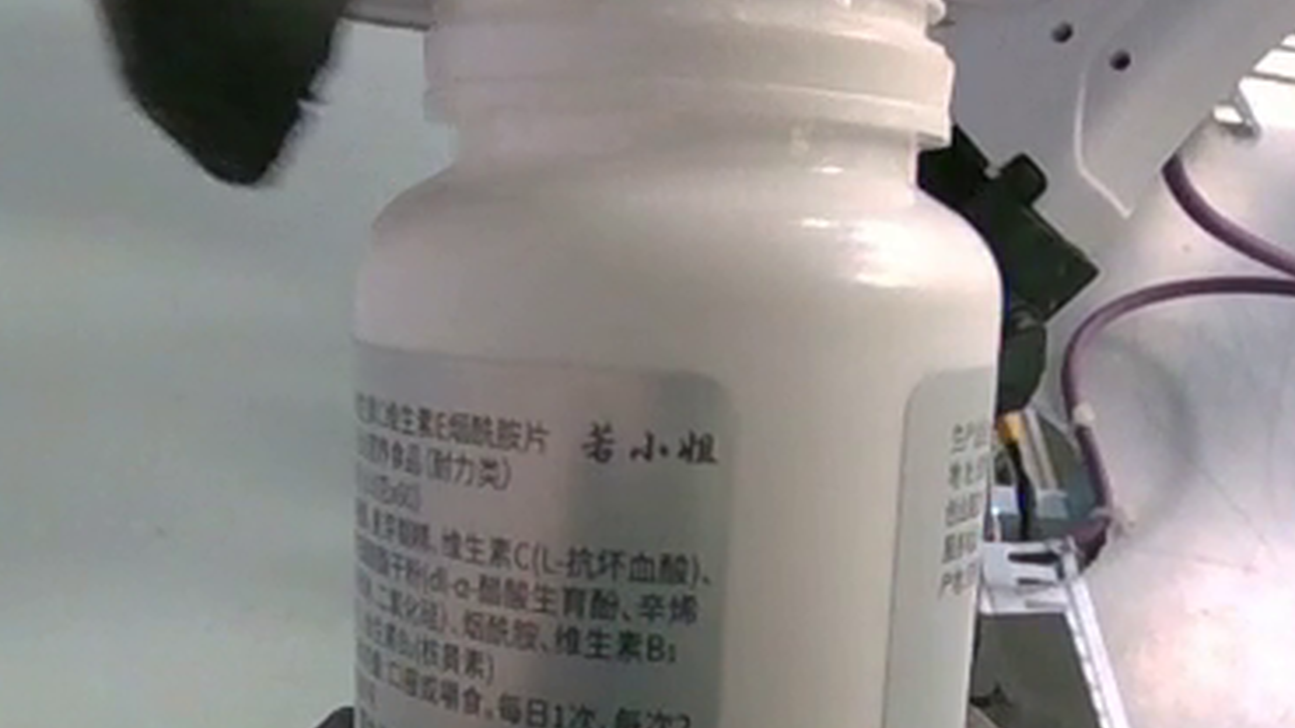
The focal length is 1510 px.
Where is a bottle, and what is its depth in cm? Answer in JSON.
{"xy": [680, 306], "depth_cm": 9.6}
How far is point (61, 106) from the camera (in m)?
0.563
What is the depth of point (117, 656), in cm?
43.5
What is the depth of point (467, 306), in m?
0.100
